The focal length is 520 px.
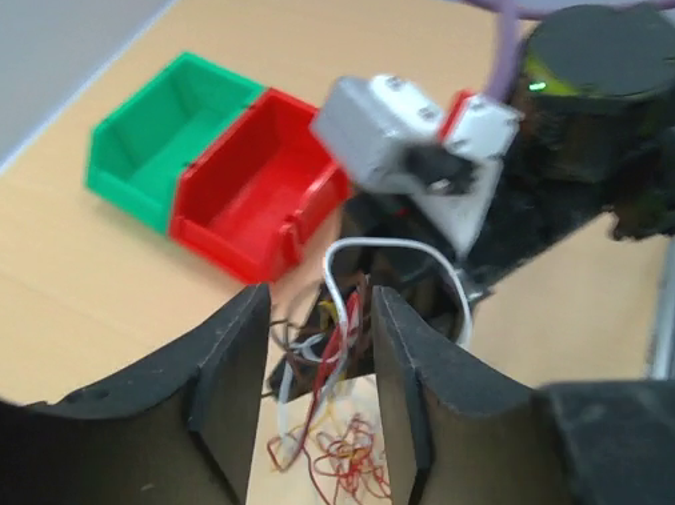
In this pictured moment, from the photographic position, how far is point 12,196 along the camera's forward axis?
0.58m

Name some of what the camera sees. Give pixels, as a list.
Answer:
- cables (350, 464)

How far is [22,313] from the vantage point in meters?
0.51

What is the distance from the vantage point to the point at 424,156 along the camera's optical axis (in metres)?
0.18

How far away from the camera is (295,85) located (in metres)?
0.65

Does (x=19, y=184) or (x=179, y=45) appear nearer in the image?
(x=19, y=184)

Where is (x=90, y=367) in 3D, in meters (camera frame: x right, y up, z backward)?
(-0.224, -0.104, -0.474)

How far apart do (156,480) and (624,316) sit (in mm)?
492

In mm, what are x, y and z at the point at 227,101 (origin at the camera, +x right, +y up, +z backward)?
(-123, 168, -578)

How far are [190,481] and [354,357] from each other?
0.19m

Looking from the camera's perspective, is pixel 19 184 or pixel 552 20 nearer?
pixel 552 20

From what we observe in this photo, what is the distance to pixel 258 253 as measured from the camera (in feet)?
1.70

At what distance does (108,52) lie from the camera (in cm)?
69.4

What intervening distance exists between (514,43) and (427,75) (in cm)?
45.1

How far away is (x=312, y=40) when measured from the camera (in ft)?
2.27

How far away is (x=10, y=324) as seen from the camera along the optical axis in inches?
19.72

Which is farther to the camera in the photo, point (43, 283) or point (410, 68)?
point (410, 68)

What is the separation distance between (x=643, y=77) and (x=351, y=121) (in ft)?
0.36
